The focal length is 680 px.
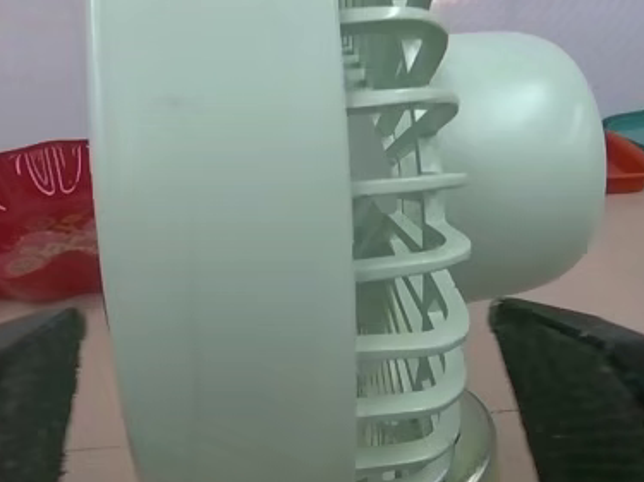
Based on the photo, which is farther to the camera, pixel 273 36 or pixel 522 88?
pixel 522 88

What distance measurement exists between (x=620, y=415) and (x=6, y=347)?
6.9 centimetres

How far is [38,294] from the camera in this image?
0.38m

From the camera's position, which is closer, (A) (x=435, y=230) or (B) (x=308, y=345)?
(B) (x=308, y=345)

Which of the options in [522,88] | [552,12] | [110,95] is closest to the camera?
[110,95]

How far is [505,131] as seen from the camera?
0.13m

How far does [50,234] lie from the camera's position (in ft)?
1.64

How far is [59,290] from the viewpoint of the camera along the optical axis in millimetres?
388

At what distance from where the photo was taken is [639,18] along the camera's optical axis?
772 mm

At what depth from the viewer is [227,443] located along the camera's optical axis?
0.07m

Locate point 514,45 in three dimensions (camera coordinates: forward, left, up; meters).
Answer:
(0.137, -0.037, 0.038)

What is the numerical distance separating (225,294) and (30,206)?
19.59 inches

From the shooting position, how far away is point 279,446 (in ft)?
0.25

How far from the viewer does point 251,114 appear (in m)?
0.07

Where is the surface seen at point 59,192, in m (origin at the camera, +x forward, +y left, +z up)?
(0.532, 0.212, 0.039)

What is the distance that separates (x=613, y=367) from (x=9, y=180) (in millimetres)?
520

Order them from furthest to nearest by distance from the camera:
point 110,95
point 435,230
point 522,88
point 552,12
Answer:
1. point 552,12
2. point 522,88
3. point 435,230
4. point 110,95

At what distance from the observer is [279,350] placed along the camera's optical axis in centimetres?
7.3

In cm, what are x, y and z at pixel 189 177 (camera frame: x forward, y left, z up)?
(7.0, 1.4, 0.7)

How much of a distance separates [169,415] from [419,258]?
39 mm

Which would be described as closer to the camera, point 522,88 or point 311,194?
point 311,194
